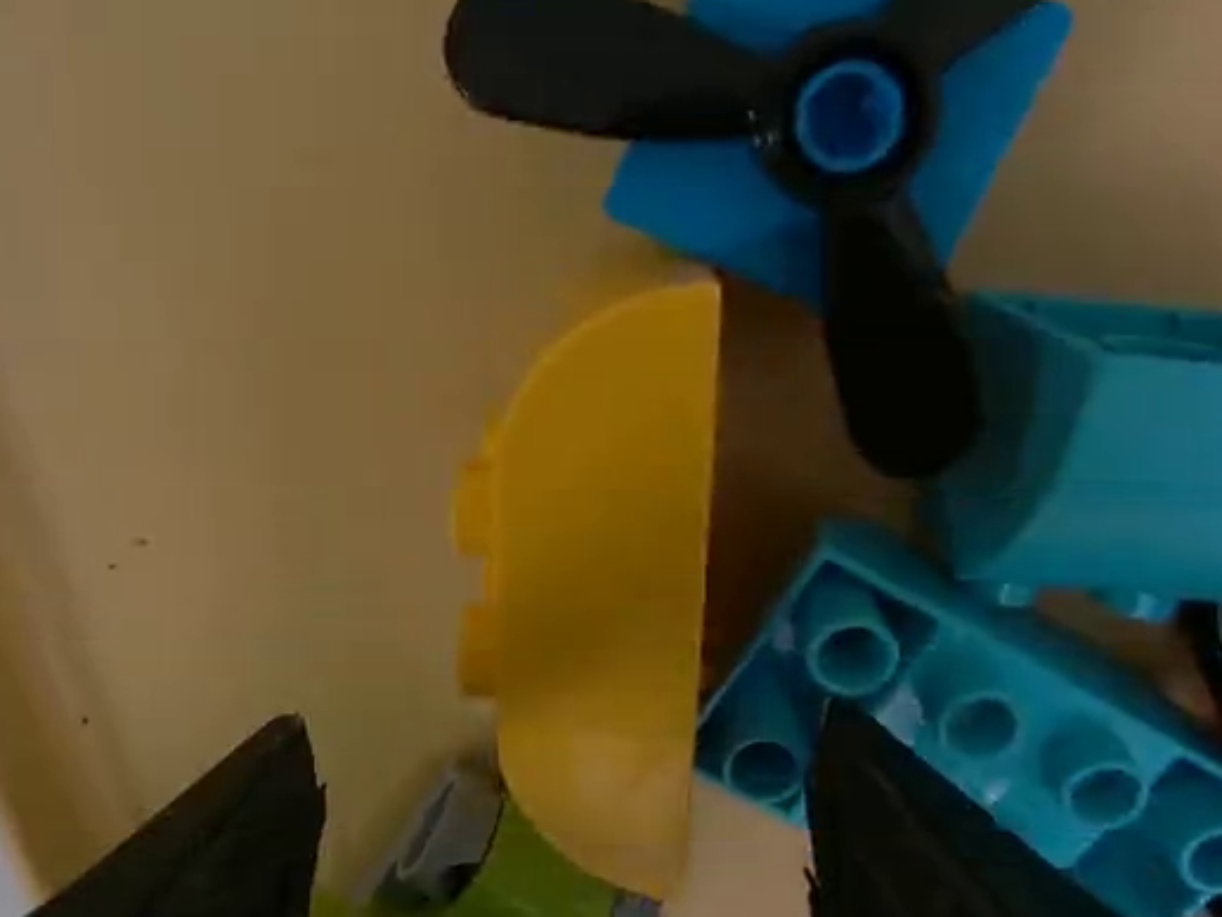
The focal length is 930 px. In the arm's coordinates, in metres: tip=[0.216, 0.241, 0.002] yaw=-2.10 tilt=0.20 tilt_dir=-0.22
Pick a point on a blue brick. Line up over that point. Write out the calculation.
Blue brick: at (986, 724)
Where the gripper would land: (561, 757)
Error right in the picture: about 0.047 m
Error up in the picture: about -0.001 m
Picture right, in the arm's axes = (cos(yaw), sin(yaw)) = (cos(-2.10), sin(-2.10)) = (-0.505, -0.863)
Picture up, in the arm's axes = (-sin(yaw), cos(yaw)) = (0.863, -0.505)
Move = error right * picture right + error up * picture up = 0.047 * (-0.505, -0.863) + (-0.001) * (0.863, -0.505) = (-0.025, -0.040) m
Goal = tip + move = (0.216, 0.241) + (-0.025, -0.040) = (0.191, 0.201) m
Distance to move = sqrt((-0.025)^2 + (-0.040)^2) = 0.047 m
Lined up before moving (within 0.02 m)? 0.047 >= 0.02, so no
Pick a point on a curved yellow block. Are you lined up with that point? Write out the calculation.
Curved yellow block: at (606, 582)
Where the gripper would land: (561, 757)
Error right in the picture: about 0.005 m
Error up in the picture: about 0.021 m
Picture right, in the arm's axes = (cos(yaw), sin(yaw)) = (cos(-2.10), sin(-2.10)) = (-0.505, -0.863)
Picture up, in the arm's axes = (-sin(yaw), cos(yaw)) = (0.863, -0.505)
Move = error right * picture right + error up * picture up = 0.005 * (-0.505, -0.863) + 0.021 * (0.863, -0.505) = (0.016, -0.015) m
Goal = tip + move = (0.216, 0.241) + (0.016, -0.015) = (0.232, 0.226) m
Distance to move = sqrt(0.016^2 + (-0.015)^2) = 0.022 m
Lined up (within 0.02 m)? 0.022 >= 0.02, so no
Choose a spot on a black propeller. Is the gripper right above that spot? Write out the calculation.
Black propeller: at (873, 107)
Where the gripper would land: (561, 757)
Error right in the picture: about 0.027 m
Error up in the picture: about 0.063 m
Picture right, in the arm's axes = (cos(yaw), sin(yaw)) = (cos(-2.10), sin(-2.10)) = (-0.505, -0.863)
Picture up, in the arm's axes = (-sin(yaw), cos(yaw)) = (0.863, -0.505)
Move = error right * picture right + error up * picture up = 0.027 * (-0.505, -0.863) + 0.063 * (0.863, -0.505) = (0.041, -0.055) m
Goal = tip + move = (0.216, 0.241) + (0.041, -0.055) = (0.257, 0.186) m
Distance to move = sqrt(0.041^2 + (-0.055)^2) = 0.069 m
Lined up (within 0.02 m)? 0.069 >= 0.02, so no
